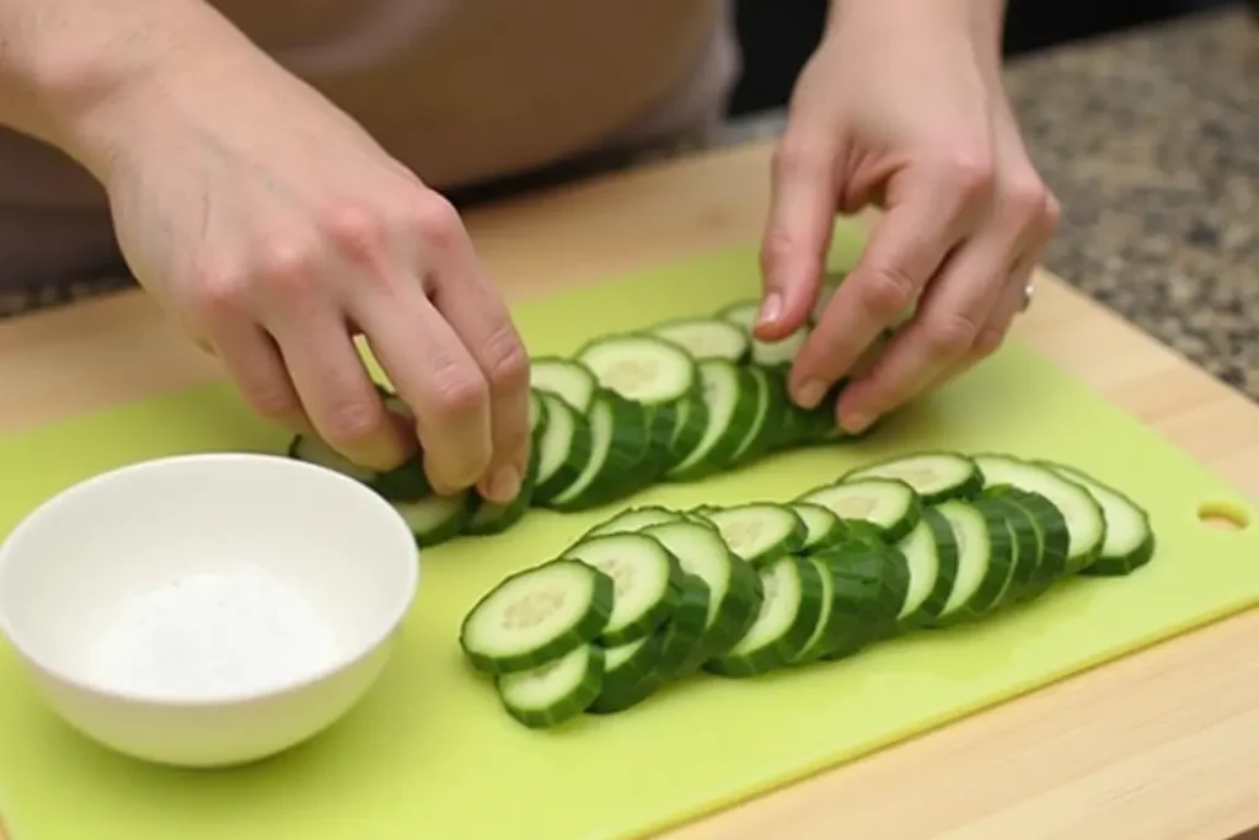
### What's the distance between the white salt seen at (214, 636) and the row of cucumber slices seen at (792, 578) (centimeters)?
16.6 centimeters

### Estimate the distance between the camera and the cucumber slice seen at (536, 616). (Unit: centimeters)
76.7 centimeters

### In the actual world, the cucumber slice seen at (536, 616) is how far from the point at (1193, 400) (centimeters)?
27.4 centimeters

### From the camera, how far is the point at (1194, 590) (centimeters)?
82.1 centimeters

